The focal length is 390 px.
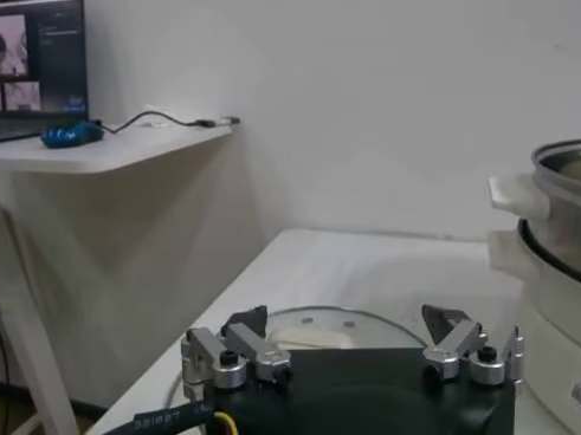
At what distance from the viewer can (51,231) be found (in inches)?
42.55

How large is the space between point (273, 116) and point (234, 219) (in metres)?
0.241

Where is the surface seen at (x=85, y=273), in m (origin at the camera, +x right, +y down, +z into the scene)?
(-0.547, 0.151, 1.090)

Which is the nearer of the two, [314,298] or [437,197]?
[314,298]

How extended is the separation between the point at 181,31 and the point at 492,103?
1.904 ft

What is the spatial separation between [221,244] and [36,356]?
0.539m

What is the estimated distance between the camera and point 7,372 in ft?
4.413

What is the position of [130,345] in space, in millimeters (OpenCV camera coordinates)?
(-448, 362, 1132)

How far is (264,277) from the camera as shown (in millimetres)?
617

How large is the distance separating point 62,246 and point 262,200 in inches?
24.49

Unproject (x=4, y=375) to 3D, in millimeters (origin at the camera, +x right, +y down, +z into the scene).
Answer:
(-953, 528, 1376)

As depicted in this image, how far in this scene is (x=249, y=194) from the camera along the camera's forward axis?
82.2 cm

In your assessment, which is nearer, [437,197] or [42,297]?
[437,197]

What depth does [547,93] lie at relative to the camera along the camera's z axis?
22.21 inches

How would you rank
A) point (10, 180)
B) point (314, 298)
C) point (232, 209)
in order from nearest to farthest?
point (314, 298)
point (232, 209)
point (10, 180)

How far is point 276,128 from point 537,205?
0.530 m

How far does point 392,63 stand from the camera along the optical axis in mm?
636

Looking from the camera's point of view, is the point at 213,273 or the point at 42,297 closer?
the point at 213,273

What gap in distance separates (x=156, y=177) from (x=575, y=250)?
31.98 inches

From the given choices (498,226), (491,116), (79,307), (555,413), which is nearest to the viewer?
(555,413)

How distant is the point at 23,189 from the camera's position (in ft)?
3.489

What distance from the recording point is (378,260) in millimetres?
640

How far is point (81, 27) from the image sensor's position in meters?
0.800
